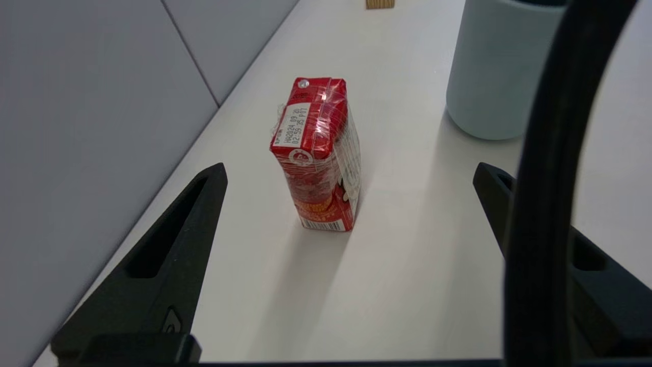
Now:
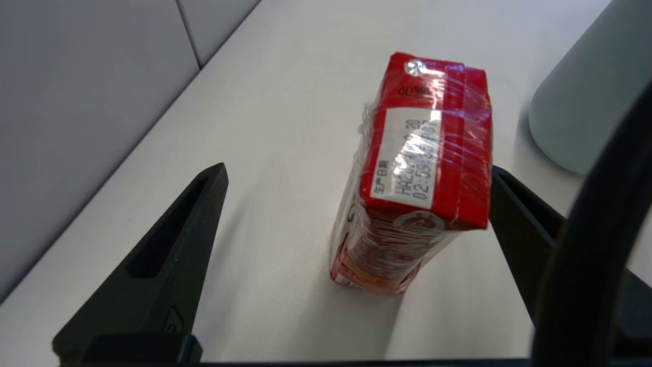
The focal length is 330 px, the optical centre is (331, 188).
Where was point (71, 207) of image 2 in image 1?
[143, 200]
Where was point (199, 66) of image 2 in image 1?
[218, 105]
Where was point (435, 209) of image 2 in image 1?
[302, 147]
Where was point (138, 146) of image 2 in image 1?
[181, 162]
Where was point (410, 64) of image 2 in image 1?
[300, 82]
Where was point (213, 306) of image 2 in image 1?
[228, 250]
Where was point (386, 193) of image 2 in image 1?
[280, 143]
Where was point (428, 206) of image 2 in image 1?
[298, 146]
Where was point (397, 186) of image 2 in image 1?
[285, 139]
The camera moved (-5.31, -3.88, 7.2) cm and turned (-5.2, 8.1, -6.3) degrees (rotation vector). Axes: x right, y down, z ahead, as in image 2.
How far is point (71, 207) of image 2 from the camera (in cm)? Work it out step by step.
In image 1: (143, 200)
Lens distortion: small
Corrected for the turn = (143, 200) rotated by (5.2, -8.1, 6.3) degrees = (76, 144)
Disparity in y = 144 - 207 = -63 px
Pixels from centre = 144 - 188 = -44 px
Depth = (focal length · move down - pixels from centre · move ahead) / disparity = (330 · (-3.88) - (-44) · 7.2) / (-63) = (-1280.4 - (-316.8)) / (-63) = -963.6 / (-63) = 15.3 cm
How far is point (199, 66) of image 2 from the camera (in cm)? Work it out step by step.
In image 1: (218, 105)
Lens distortion: small
Corrected for the turn = (218, 105) rotated by (5.2, -8.1, 6.3) degrees = (171, 50)
Disparity in x = 171 - 199 = -28 px
Pixels from centre = 171 - 331 = -160 px
Depth = (focal length · move right - pixels from centre · move ahead) / disparity = (330 · (-5.31) - (-160) · 7.2) / (-28) = (-1752.3 - (-1152)) / (-28) = -600.3 / (-28) = 21.4 cm
